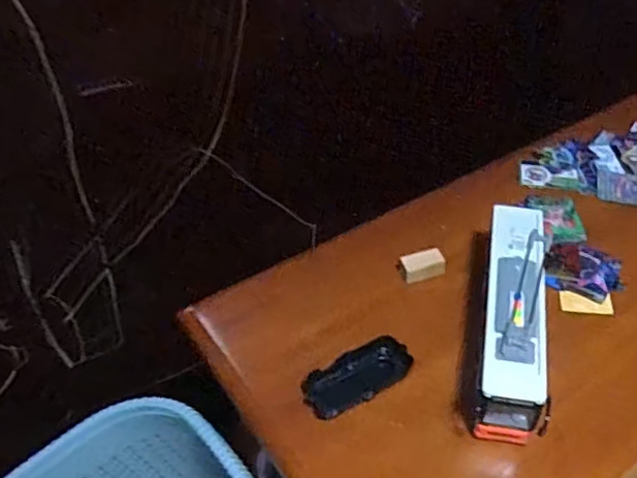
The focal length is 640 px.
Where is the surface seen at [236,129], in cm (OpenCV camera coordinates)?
(-10.9, -15.5, 95.2)

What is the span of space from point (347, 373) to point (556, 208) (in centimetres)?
38.7

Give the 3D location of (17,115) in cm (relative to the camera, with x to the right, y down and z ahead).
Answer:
(-32.4, -13.5, 77.5)

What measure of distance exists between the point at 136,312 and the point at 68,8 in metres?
0.48

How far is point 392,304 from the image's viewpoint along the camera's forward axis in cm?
73.1

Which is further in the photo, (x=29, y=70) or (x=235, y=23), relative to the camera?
(x=235, y=23)

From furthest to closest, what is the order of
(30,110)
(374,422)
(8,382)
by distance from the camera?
(8,382) → (30,110) → (374,422)

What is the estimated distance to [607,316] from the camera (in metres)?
0.70

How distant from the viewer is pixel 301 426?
627 millimetres

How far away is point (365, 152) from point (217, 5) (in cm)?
34.1

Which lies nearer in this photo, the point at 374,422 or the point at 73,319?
the point at 374,422

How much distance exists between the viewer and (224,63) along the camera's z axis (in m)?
0.88

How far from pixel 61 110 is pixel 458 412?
0.58m

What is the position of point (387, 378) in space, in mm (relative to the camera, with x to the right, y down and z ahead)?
(75, 146, 657)

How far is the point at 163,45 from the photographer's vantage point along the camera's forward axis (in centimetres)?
83.3

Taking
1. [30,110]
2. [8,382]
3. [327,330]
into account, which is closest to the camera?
[327,330]

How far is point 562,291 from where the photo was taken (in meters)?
0.72

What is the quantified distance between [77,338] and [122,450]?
248 mm

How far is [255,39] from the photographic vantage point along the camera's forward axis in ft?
2.90

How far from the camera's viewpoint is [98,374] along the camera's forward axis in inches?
41.79

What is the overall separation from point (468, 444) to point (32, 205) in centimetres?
60.3

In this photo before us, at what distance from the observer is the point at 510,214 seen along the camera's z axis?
0.71 metres

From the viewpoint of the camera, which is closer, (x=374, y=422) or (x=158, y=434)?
(x=374, y=422)
